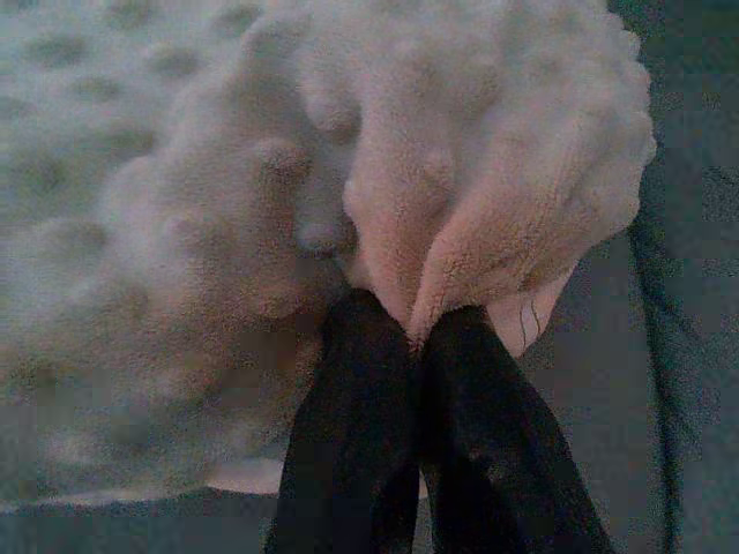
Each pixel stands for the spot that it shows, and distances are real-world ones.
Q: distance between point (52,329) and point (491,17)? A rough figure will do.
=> Looks like 0.10 metres.
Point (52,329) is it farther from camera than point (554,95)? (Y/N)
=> N
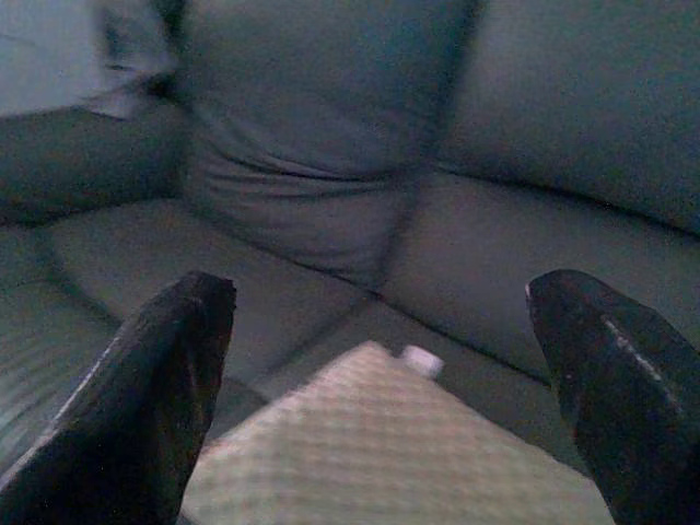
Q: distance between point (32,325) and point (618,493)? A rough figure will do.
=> Looks like 0.69 metres.
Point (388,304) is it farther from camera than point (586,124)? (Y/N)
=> Y
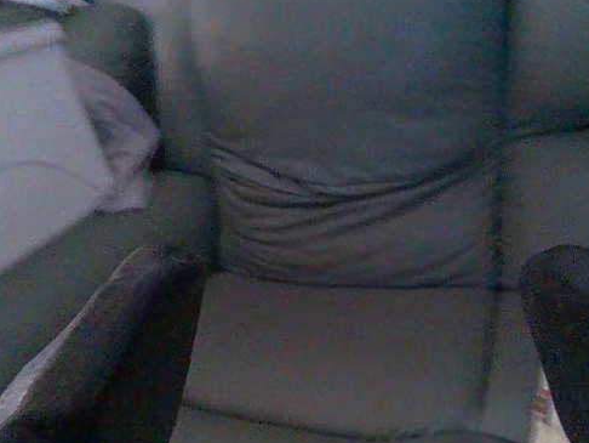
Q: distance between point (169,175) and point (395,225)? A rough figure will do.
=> Looks like 0.47 metres.
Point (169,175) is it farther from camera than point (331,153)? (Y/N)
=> Y
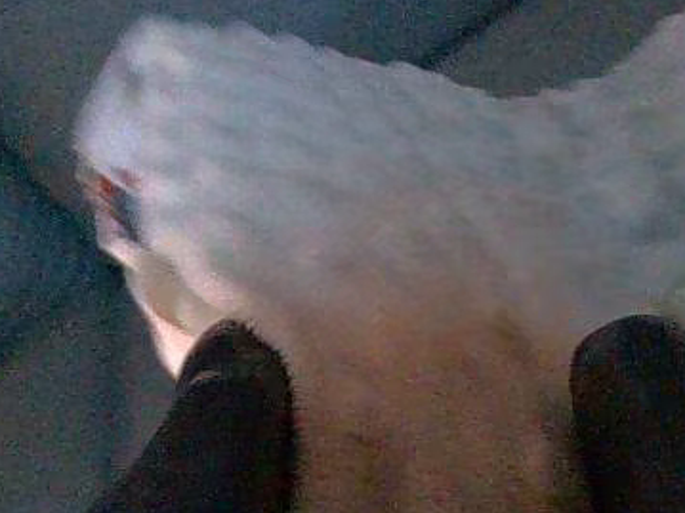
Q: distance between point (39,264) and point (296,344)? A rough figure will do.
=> Looks like 0.48 metres.
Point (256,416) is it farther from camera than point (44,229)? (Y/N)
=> N
